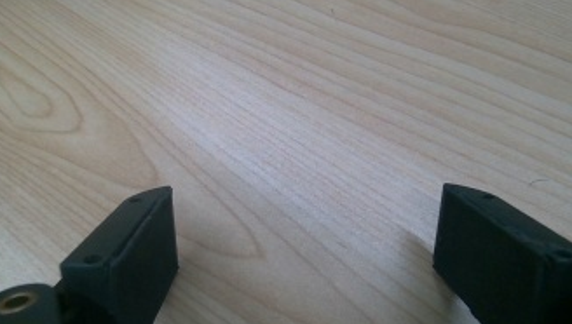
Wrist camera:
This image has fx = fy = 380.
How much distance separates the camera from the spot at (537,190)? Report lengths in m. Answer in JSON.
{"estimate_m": 0.118}
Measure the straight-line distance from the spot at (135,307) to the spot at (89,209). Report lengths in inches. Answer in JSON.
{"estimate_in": 2.3}
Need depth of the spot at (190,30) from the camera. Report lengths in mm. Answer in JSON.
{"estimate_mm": 154}
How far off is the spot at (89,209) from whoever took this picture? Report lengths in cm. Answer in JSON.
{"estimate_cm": 11.0}
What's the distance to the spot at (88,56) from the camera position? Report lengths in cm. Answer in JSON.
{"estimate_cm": 14.5}
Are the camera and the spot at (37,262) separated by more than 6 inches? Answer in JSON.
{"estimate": false}
